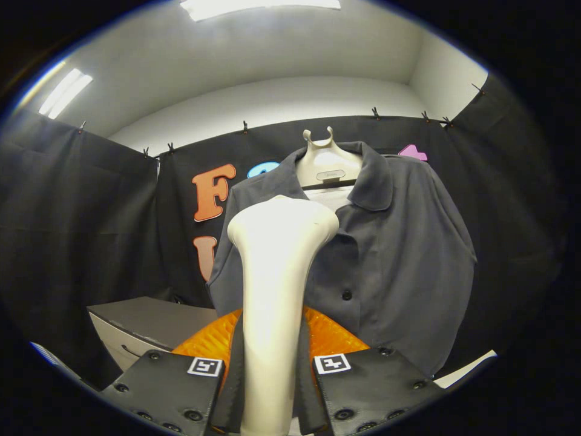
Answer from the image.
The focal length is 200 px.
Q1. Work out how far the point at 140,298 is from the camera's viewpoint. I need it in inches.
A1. 23.8 in

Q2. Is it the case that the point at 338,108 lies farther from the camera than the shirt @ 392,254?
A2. yep

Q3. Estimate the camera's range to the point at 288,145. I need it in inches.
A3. 43.0 in

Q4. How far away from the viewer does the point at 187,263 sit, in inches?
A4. 41.4 in

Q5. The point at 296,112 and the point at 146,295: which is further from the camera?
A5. the point at 296,112

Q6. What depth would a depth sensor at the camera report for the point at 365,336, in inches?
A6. 9.9 in

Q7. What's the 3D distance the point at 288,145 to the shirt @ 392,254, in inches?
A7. 38.9 in

